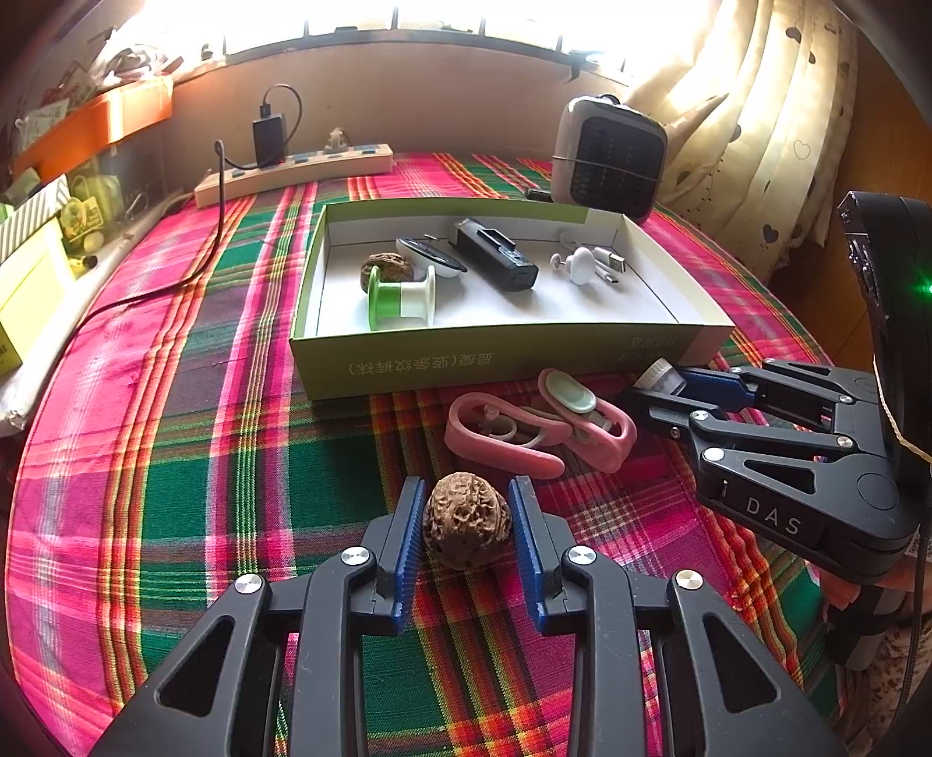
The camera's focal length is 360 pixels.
> Pick the farther one: the box located at 487,335 or the walnut located at 467,519.
(A) the box
(B) the walnut
(A)
> Judging by the image, how wide do you think the walnut located at 467,519 is?
(A) 2.7 centimetres
(B) 4.8 centimetres
(C) 1.5 centimetres
(D) 0.9 centimetres
(A)
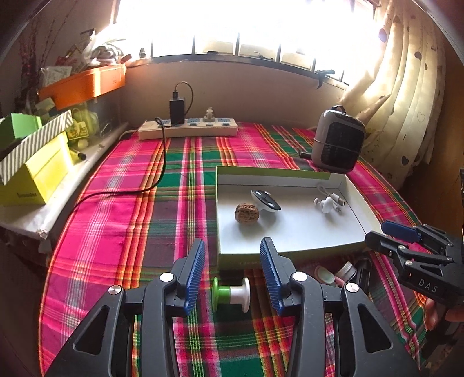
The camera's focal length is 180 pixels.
> Pick the farther one: the spool located at 221,293 or the box located at 303,235.
(A) the spool
(B) the box
(B)
